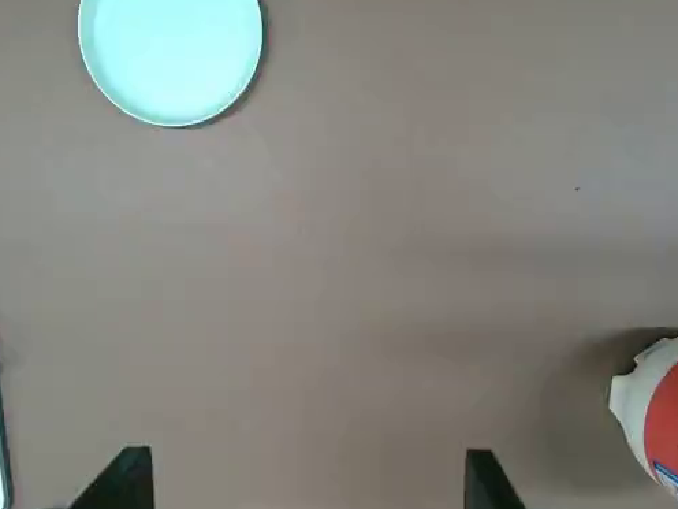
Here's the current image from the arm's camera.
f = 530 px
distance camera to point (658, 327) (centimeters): 59
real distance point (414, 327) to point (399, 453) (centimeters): 15
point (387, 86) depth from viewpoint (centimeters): 57
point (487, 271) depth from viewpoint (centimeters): 58
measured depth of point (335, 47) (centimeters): 57
